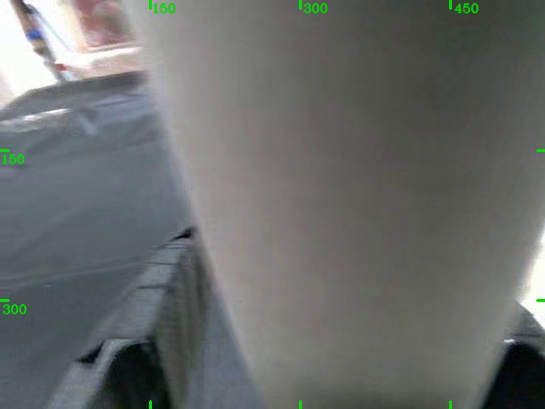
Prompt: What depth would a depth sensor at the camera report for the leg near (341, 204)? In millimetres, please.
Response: 41 mm

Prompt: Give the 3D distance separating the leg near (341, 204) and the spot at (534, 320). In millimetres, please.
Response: 50 mm

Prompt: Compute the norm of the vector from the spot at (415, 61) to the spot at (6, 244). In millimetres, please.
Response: 426 mm

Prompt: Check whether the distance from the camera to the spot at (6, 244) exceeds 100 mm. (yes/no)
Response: yes

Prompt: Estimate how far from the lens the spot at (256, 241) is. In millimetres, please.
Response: 48 mm

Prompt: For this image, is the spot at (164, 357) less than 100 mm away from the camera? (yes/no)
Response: yes

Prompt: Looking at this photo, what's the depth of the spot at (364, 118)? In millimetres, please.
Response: 36 mm

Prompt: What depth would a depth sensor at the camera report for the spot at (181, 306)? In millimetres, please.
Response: 72 mm

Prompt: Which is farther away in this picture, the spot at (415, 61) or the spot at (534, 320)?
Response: the spot at (534, 320)

